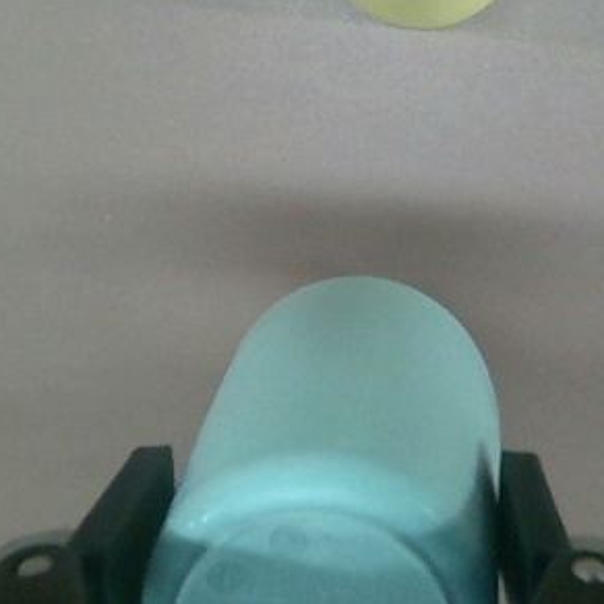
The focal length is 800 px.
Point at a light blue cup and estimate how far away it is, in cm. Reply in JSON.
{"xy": [321, 561], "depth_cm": 11.8}
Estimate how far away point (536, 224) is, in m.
0.307
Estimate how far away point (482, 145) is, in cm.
30.4
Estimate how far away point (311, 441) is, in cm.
12.6
